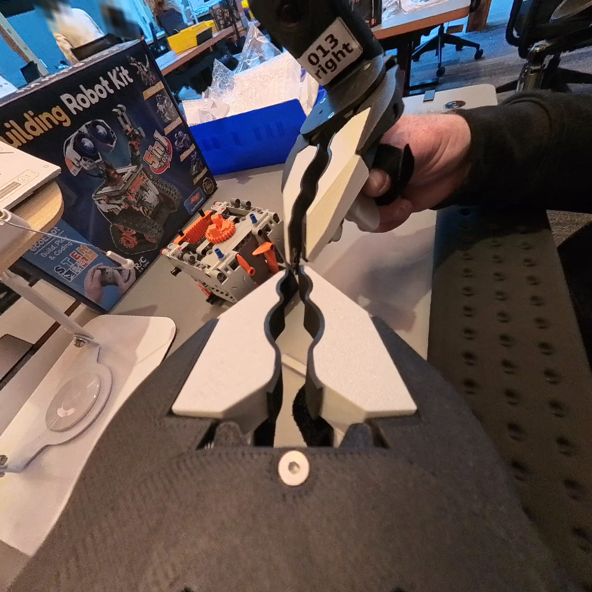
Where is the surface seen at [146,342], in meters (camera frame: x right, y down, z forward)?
(-0.187, 0.058, 0.310)

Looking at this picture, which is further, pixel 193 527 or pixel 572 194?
pixel 572 194

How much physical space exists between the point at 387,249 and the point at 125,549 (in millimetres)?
312

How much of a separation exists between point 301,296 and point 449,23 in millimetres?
4185

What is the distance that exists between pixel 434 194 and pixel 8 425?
0.518m

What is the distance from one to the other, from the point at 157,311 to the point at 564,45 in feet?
5.569

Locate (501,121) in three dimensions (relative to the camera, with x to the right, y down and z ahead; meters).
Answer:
(0.166, -0.140, 0.200)

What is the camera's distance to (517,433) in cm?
15.7

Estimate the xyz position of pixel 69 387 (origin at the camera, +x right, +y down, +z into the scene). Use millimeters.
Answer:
(-262, 106, 288)

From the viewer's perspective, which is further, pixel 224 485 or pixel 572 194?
pixel 572 194

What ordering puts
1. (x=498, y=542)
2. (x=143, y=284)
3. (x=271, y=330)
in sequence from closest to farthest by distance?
(x=498, y=542), (x=271, y=330), (x=143, y=284)

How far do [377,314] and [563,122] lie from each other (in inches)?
8.35

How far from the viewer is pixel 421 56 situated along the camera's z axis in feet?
8.371

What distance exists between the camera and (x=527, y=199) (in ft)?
0.788

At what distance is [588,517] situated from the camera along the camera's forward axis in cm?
13.0

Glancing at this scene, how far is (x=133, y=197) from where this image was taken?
1.210 feet

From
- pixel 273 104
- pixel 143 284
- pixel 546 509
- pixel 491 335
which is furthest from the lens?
pixel 273 104

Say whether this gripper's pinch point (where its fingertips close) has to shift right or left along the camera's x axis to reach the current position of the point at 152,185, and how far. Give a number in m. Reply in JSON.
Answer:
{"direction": "left", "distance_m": 0.226}

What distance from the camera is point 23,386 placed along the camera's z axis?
1.065 ft

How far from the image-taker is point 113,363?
30.3cm

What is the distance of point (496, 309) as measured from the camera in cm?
20.6

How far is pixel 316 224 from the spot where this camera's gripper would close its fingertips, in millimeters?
29

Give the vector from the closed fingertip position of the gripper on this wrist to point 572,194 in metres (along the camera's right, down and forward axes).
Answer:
(0.254, -0.078, 0.077)

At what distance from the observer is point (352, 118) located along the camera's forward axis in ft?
0.537

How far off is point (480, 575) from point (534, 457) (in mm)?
169

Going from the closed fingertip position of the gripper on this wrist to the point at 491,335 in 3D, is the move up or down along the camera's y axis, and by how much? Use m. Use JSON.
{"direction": "down", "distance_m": 0.047}
